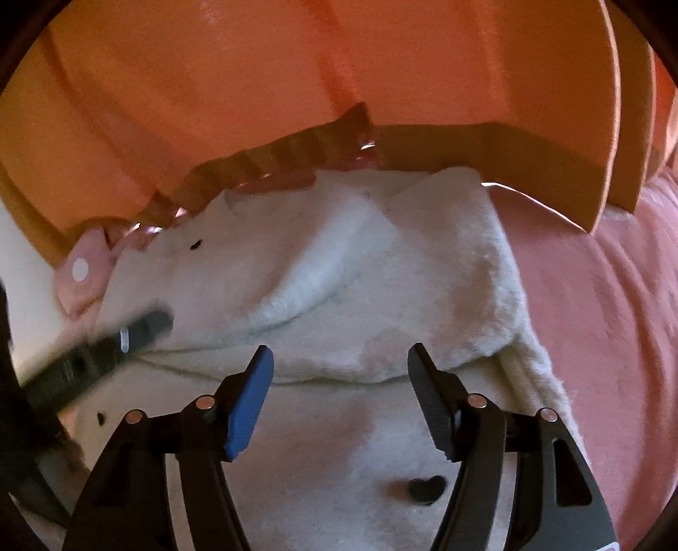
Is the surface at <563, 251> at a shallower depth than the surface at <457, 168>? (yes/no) yes
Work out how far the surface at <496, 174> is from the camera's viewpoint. Relative to the camera, the surface at <496, 174> sits at a depth of 8.3 inches.
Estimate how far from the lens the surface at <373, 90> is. The surface at <373, 90> is at a depth of 7.4 inches.
